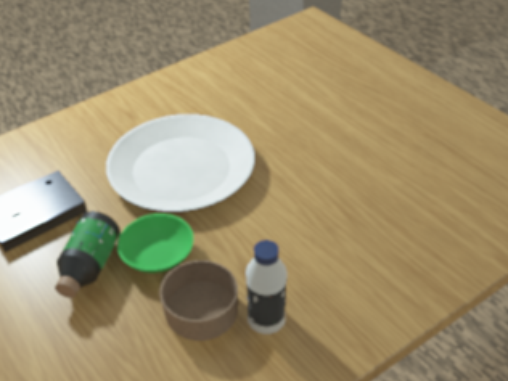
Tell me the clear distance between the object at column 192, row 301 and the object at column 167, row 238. 1.6 centimetres.
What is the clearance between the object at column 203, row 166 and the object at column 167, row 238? 1.3 centimetres.
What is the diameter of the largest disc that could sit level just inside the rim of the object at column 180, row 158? 23.3 centimetres.
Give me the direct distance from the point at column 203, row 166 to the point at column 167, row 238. 16.7 centimetres.
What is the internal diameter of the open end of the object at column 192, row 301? 9.7 centimetres.
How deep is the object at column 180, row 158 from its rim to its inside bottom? 1.9 centimetres.
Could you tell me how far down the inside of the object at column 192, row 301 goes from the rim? 4.1 centimetres.
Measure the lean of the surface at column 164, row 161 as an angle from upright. 90°.
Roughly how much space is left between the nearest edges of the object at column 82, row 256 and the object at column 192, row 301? 9.8 centimetres.
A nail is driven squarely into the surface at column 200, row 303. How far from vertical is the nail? 0°.
